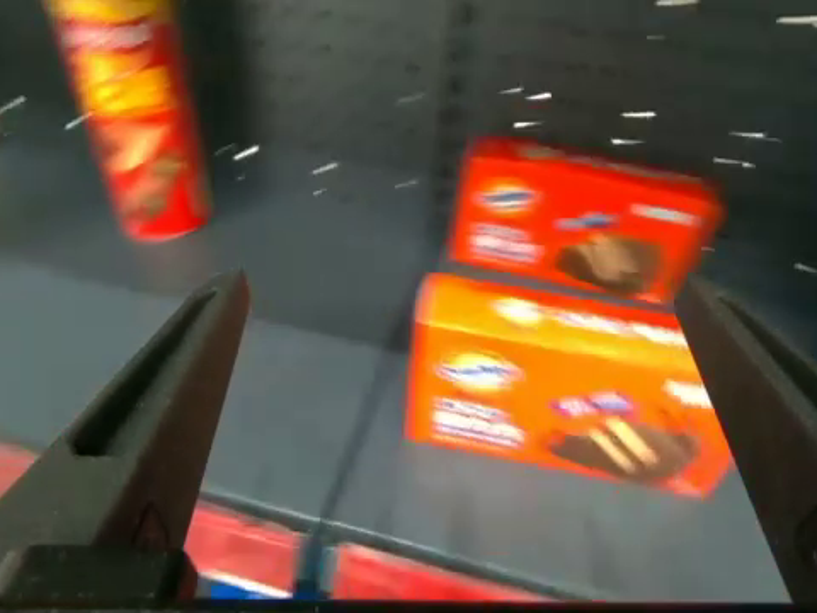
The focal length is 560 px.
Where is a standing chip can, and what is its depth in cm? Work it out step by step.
Position in the image: (140, 126)
Endpoints: (86, 126), (185, 94)
Size in the image = √((185 - 86)² + (126 - 94)²) = 104 px
Actual size ≈ 7.4 cm
Distance = focal length · actual size / size in the image = 560 · 7.4 / 104 = 39.8 cm
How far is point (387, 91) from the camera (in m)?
0.449
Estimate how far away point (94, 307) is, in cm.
40.1
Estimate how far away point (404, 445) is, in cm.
33.8
